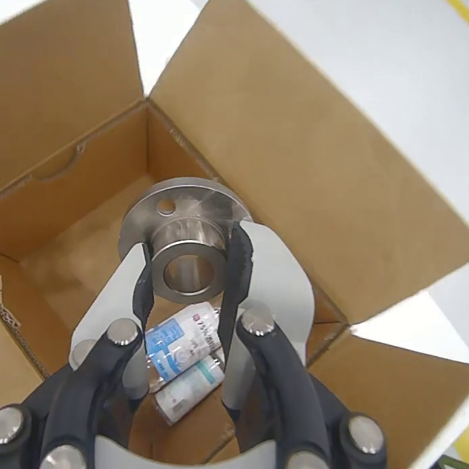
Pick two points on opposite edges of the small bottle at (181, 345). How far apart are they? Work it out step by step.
True span ≈ 6.0 cm
Edge pixels: (164, 320), (194, 364)
Span in pixels = sqrt((194 - 164)^2 + (364 - 320)^2) = 53 px
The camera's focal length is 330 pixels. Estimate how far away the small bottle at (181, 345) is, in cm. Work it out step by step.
Distance = focal length * true span / span in pixels = 330 * 6.0 / 53 = 37.4 cm
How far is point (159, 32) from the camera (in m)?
0.544
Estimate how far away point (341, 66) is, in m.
1.334
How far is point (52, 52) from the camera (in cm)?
23.3
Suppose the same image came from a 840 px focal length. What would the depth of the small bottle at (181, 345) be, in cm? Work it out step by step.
Distance = focal length * true span / span in pixels = 840 * 6.0 / 53 = 95.1 cm
